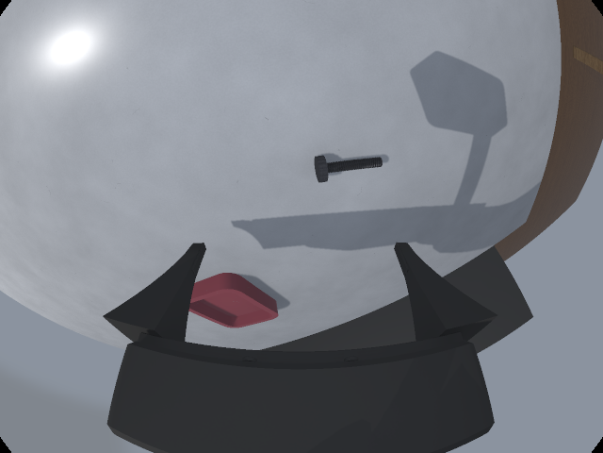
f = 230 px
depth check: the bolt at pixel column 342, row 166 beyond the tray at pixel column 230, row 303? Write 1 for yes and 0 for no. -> 0
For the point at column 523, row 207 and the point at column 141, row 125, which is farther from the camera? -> The point at column 523, row 207
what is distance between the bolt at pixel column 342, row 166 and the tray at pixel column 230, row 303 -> ~187 mm
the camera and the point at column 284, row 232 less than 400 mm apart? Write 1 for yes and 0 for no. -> 1
